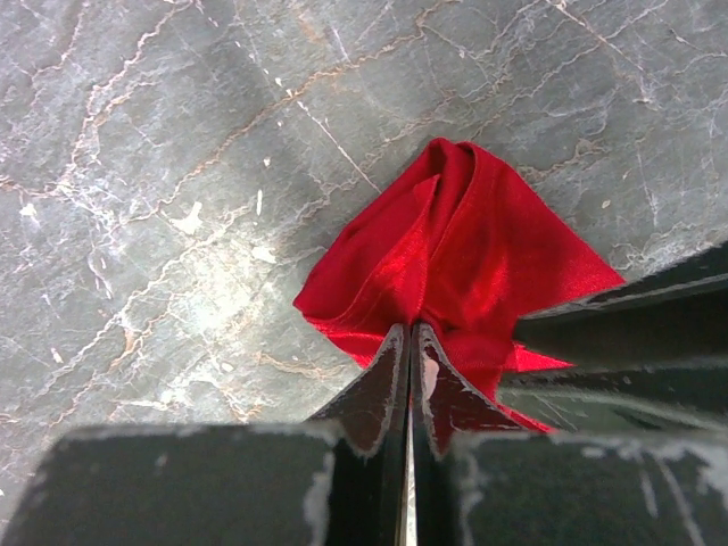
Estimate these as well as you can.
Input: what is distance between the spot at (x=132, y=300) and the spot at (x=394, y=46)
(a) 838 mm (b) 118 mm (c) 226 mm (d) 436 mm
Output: b
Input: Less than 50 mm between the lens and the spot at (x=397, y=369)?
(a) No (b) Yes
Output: a
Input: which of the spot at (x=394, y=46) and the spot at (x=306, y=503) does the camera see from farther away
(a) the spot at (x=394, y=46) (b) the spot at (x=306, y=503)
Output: a
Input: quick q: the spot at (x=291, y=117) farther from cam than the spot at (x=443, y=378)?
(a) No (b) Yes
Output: b
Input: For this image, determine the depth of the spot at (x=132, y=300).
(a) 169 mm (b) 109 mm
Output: a
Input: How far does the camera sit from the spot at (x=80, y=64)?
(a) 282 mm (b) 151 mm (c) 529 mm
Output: b
